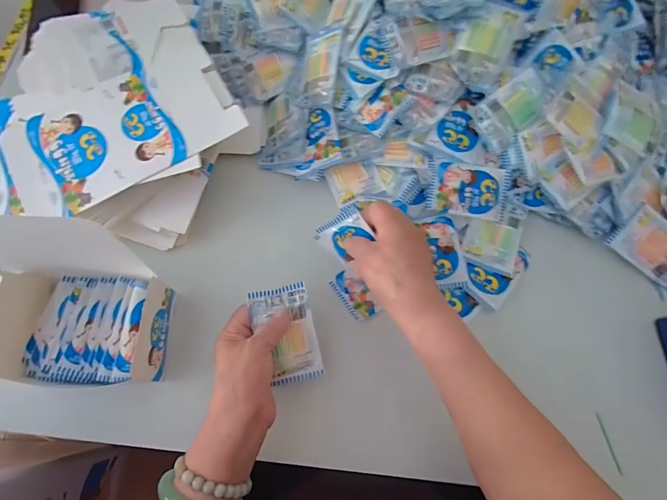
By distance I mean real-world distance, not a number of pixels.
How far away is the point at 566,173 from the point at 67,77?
609 millimetres

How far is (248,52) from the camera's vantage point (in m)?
0.545

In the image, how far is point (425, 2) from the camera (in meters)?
0.442

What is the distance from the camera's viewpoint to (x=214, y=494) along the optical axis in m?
0.278

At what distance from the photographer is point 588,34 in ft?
1.596

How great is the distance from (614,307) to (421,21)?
40.8cm

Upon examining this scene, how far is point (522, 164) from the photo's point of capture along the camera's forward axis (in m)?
0.484

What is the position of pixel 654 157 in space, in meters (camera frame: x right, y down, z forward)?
(0.394, -0.113, 0.493)

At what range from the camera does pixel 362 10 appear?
1.547 feet

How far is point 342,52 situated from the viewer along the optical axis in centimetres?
47.6

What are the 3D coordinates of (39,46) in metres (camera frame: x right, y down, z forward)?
(-0.373, -0.257, 0.457)

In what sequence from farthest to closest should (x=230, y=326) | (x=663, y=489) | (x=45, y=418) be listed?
(x=45, y=418) → (x=663, y=489) → (x=230, y=326)

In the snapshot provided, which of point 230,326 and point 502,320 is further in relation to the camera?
point 502,320

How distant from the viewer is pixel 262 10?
50.3 cm

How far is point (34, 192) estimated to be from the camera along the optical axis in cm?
39.4

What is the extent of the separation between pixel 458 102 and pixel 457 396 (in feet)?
1.148

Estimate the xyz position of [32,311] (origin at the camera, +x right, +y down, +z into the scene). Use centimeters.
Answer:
(-32.9, 6.8, 38.5)

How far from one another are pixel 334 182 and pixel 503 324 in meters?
0.284

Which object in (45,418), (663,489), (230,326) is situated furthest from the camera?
(45,418)

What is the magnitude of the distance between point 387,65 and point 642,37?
1.211 feet

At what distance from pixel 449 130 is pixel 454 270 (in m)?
0.173

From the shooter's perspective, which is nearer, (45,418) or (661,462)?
(661,462)

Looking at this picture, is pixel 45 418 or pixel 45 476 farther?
pixel 45 418
